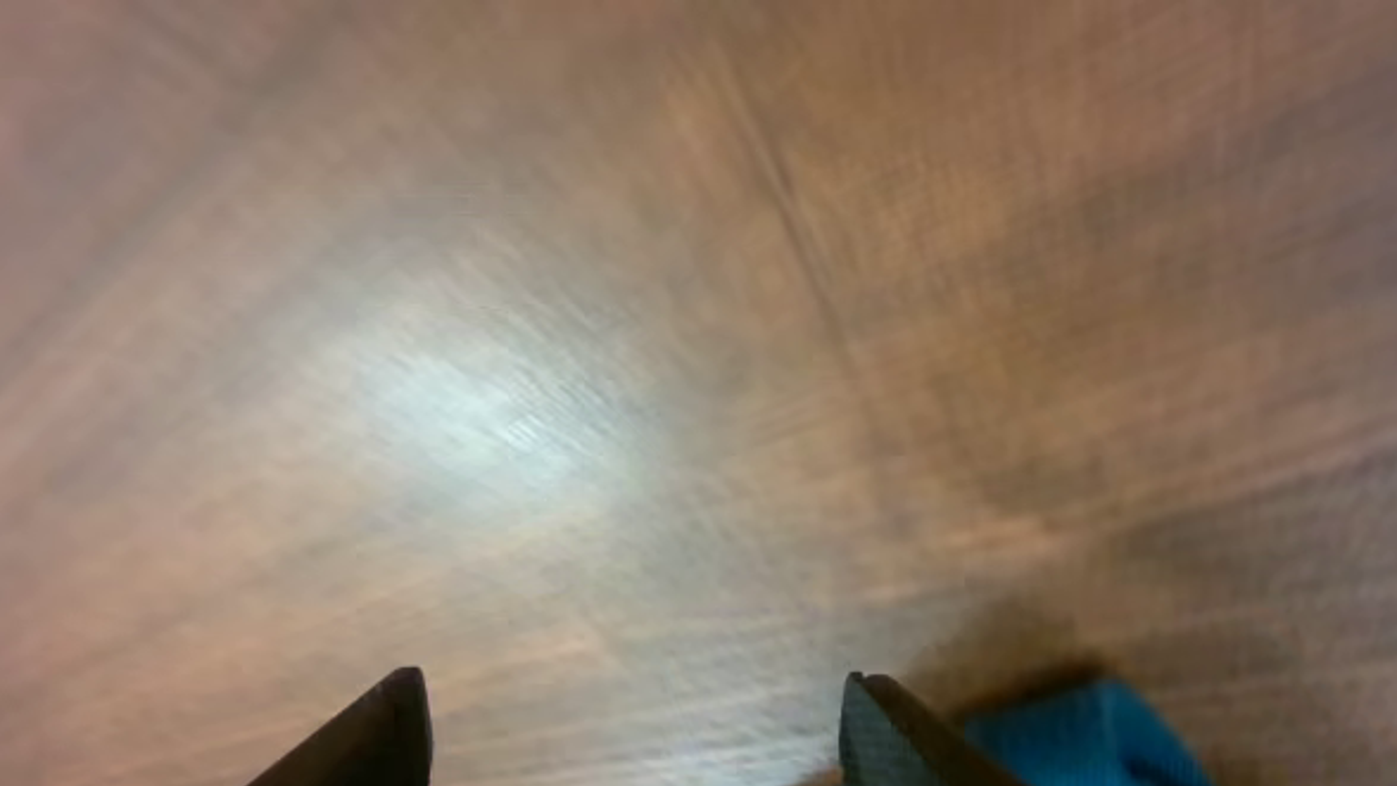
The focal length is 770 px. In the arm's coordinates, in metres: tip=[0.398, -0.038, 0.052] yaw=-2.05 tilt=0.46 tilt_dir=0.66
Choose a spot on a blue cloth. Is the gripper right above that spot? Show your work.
Blue cloth: at (1084, 744)
Going straight down, the gripper lands at: (784, 535)
Error right in the image ~ 0.055 m
Error up in the image ~ -0.027 m
Image right, in the arm's axes = (cos(yaw), sin(yaw)) = (cos(-2.05), sin(-2.05)) = (-0.461, -0.887)
Image up, in the arm's axes = (-sin(yaw), cos(yaw)) = (0.887, -0.461)
Move = error right * image right + error up * image up = 0.055 * (-0.461, -0.887) + (-0.027) * (0.887, -0.461) = (-0.049, -0.036) m
Goal = tip + move = (0.398, -0.038) + (-0.049, -0.036) = (0.349, -0.074) m
Distance to move = sqrt((-0.049)**2 + (-0.036)**2) = 0.061 m
Lined up (within 0.02 m)? 0.061 >= 0.02, so no
